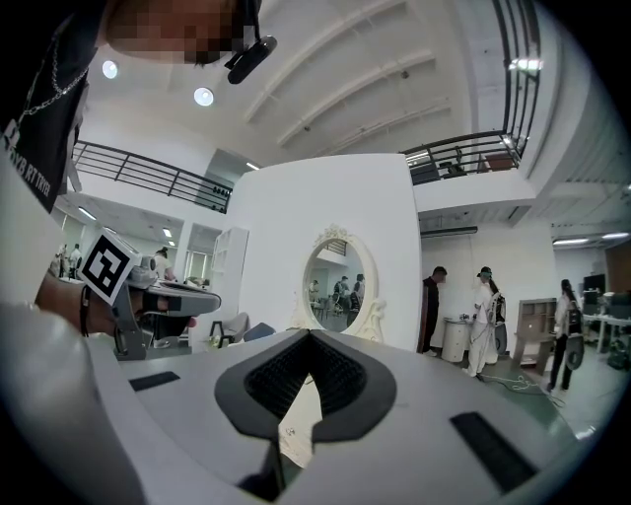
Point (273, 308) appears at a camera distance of 1.3 meters.
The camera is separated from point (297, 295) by 1.1 meters.
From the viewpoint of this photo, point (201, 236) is 3.4 meters away.
